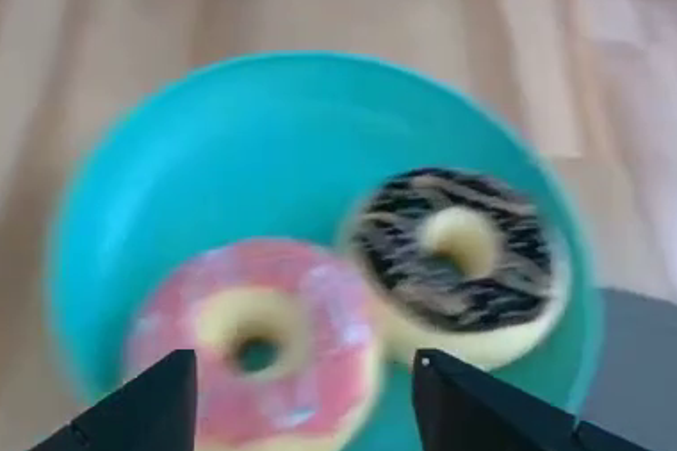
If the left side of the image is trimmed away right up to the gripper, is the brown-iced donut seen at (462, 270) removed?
no
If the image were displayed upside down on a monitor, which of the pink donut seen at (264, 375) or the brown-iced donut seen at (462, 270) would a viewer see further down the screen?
the brown-iced donut
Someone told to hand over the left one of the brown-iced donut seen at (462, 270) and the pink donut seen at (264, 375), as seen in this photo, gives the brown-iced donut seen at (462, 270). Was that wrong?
yes
